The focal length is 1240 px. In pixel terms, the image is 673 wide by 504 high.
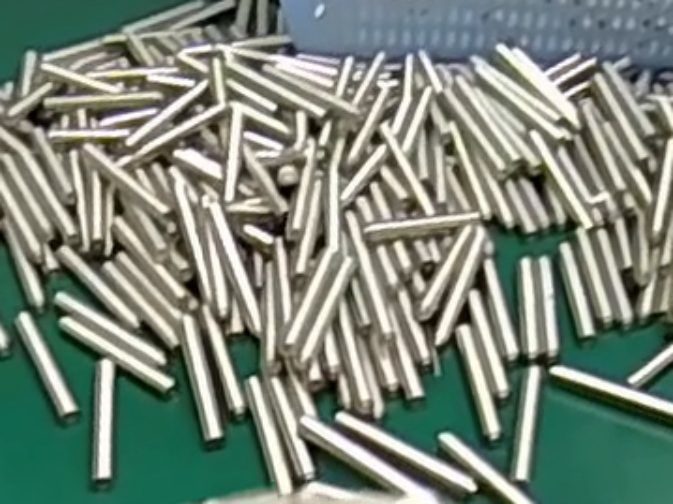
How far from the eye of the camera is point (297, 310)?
1.591 feet

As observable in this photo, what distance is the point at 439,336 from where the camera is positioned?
19.73 inches

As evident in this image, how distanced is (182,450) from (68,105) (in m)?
0.21

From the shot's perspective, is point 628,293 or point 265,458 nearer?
point 265,458

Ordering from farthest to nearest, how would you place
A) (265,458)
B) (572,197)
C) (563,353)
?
(572,197) > (563,353) > (265,458)

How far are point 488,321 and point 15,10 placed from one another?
1.131 feet

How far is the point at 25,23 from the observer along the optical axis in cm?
68.2

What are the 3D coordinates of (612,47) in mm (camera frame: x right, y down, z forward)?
(141, -105, 630)

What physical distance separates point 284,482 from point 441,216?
0.522ft

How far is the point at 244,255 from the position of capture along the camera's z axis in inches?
20.53

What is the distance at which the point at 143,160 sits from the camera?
1.831ft

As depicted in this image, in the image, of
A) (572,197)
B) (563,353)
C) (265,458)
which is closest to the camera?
(265,458)

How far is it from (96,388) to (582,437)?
0.603 feet

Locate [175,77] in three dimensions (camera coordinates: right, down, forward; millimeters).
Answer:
(-77, -83, 594)

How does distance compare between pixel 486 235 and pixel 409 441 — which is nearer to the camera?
pixel 409 441

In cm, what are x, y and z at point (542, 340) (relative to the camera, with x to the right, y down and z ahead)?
(8.4, 3.6, 50.3)

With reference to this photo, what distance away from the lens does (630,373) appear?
491 millimetres

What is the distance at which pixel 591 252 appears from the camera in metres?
0.55

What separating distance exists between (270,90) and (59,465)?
0.21 meters

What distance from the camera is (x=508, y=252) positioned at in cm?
54.8

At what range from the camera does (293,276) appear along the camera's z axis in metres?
0.50

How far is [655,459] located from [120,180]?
0.836 feet

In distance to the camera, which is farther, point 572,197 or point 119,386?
point 572,197
